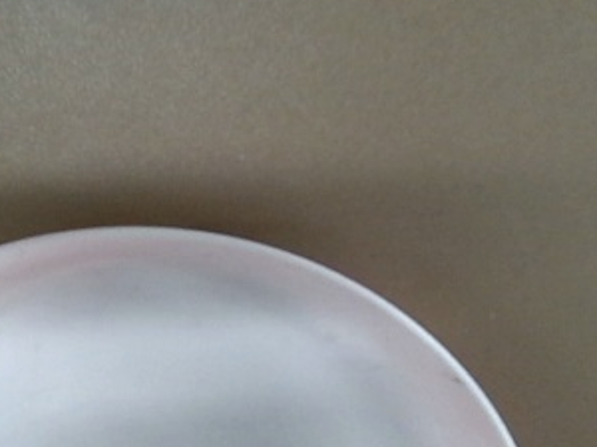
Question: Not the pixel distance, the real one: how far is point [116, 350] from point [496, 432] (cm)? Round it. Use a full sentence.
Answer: The distance from point [116, 350] to point [496, 432] is 8 cm.

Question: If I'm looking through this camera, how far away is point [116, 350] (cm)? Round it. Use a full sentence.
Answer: Point [116, 350] is at a depth of 17 cm.

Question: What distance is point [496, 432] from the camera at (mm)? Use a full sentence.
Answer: Measured from the camera, point [496, 432] is 169 mm away.

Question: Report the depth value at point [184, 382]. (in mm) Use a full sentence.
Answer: The z-distance from the camera to point [184, 382] is 170 mm.

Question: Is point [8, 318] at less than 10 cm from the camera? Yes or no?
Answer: no

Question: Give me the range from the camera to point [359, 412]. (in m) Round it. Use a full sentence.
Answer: The z-distance from the camera to point [359, 412] is 0.18 m.

